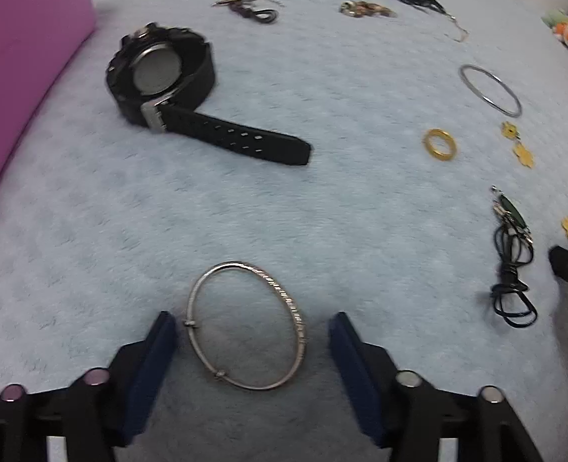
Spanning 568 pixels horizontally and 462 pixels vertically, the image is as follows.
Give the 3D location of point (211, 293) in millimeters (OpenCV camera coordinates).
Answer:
(-28, 24, 116)

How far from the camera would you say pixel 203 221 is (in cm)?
13.0

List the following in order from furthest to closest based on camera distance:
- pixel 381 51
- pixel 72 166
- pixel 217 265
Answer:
pixel 381 51, pixel 72 166, pixel 217 265

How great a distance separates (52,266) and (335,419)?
14.0 cm

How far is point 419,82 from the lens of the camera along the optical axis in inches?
7.91

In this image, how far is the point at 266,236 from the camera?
12.9cm

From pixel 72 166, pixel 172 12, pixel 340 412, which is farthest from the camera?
pixel 172 12

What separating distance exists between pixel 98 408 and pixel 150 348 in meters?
0.029

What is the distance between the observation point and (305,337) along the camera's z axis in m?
0.111

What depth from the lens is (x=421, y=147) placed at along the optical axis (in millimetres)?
164

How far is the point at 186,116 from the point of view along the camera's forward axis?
14.2 cm

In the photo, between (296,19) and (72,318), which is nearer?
(72,318)

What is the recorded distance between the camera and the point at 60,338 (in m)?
0.099

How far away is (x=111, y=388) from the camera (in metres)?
0.065

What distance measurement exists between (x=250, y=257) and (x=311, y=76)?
0.135 metres

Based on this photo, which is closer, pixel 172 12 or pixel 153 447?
pixel 153 447

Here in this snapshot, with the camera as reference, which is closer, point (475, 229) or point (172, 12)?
point (475, 229)

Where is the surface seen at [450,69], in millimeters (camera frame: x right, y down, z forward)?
(156, -147, 222)

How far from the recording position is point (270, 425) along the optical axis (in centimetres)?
9.4

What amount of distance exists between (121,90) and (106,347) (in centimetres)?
13.9

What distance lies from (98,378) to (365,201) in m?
0.129

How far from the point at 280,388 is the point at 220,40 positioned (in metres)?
0.243

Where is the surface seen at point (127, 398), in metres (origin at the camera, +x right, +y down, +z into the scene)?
(-0.040, 0.044, 0.064)
